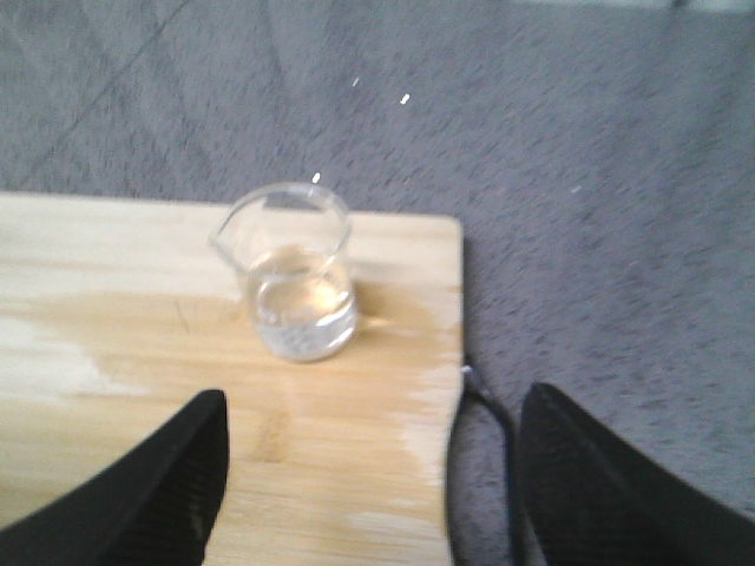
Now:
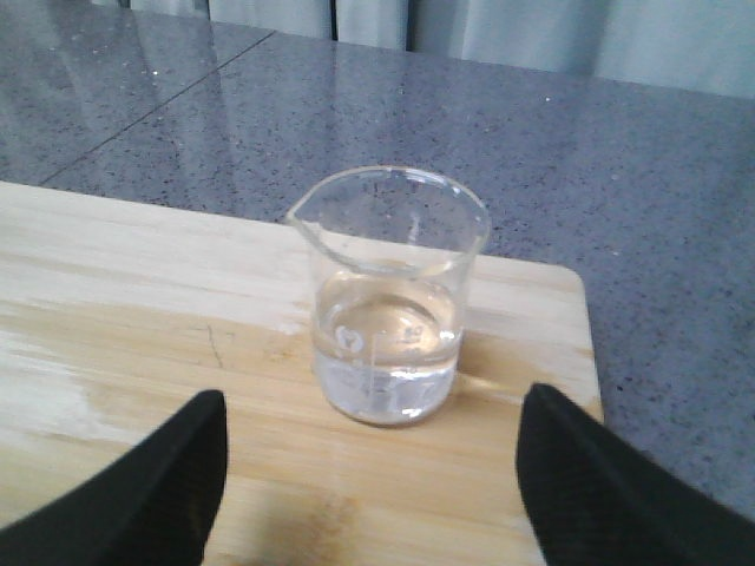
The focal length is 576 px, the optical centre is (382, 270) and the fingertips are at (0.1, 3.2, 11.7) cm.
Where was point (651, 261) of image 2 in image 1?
[529, 195]
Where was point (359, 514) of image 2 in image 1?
[290, 422]
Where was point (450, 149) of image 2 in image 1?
[370, 100]
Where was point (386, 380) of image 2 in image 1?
[301, 335]
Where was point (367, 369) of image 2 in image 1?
[285, 331]
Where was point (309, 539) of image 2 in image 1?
[258, 442]
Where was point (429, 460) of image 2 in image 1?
[338, 381]
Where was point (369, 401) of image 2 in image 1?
[292, 349]
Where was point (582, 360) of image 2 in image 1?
[452, 294]
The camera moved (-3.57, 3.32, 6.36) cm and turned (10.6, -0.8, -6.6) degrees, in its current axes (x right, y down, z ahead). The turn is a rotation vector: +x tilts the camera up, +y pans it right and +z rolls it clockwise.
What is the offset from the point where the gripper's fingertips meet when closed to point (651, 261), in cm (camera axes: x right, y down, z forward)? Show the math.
Match in image 1: (529, 195)
Lens distortion: small
Corrected for the turn = (529, 195) rotated by (-10.6, 0.8, 6.6) degrees = (538, 320)
Shift in x = 538 - 651 = -113 px
Pixels from centre = 538 - 382 = 156 px
Depth = (focal length * move right - pixels from centre * move ahead) / shift = (576 * (-3.57) - 156 * 6.36) / (-113) = (-2056.32 - 992.16) / (-113) = -3048.48 / (-113) = 27.0 cm
Right of the camera = (x - centre x) * depth / focal length = (651 - 382) * 27.0 / 576 = 12.6 cm
Down from the camera = (y - centre y) * depth / focal length = (261 - 270) * 27.0 / 576 = -0.4 cm
From the fingertips = (right, down, depth) - fingertips = (12.6, -0.4, 27.0) - (0.1, 3.2, 11.7) = (12.5, -3.6, 15.3) cm
Between the fingers? no
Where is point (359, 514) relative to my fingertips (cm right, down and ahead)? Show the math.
Match in image 1: (290, 422)
Lens distortion: small
Corrected for the turn = (290, 422) rotated by (-10.6, 0.8, 6.6) degrees = (268, 530)
Shift in x = 268 - 359 = -91 px
Pixels from centre = 268 - 382 = -114 px
Depth = (focal length * move right - pixels from centre * move ahead) / shift = (576 * (-3.57) - (-114) * 6.36) / (-91) = (-2056.32 - (-725.04)) / (-91) = -1331.28 / (-91) = 14.6 cm
Right of the camera = (x - centre x) * depth / focal length = (359 - 382) * 14.6 / 576 = -0.6 cm
Down from the camera = (y - centre y) * depth / focal length = (514 - 270) * 14.6 / 576 = 6.2 cm
From the fingertips = (right, down, depth) - fingertips = (-0.6, 6.2, 14.6) - (0.1, 3.2, 11.7) = (-0.7, 3.0, 2.9) cm
Between the fingers? no
